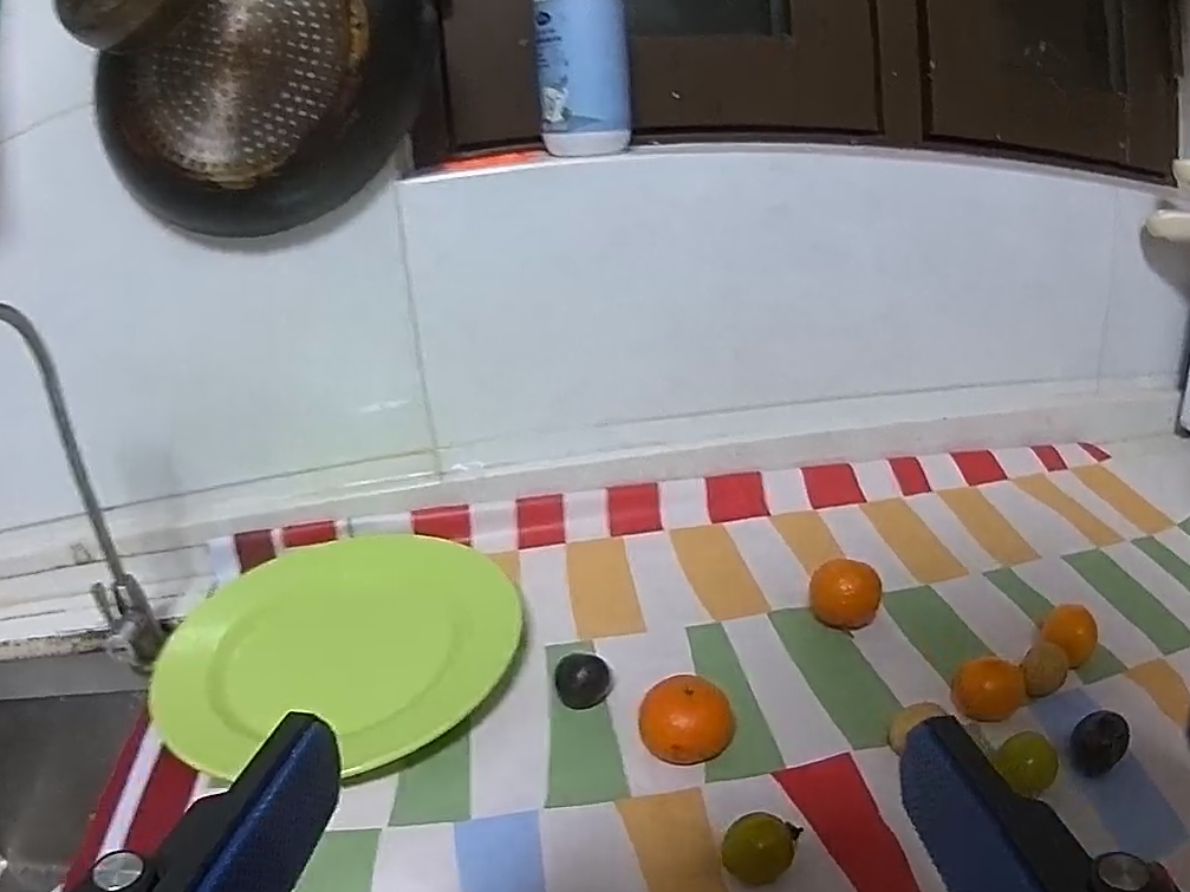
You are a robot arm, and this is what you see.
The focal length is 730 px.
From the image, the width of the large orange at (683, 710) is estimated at 0.041 m.
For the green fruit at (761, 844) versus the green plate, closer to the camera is the green fruit.
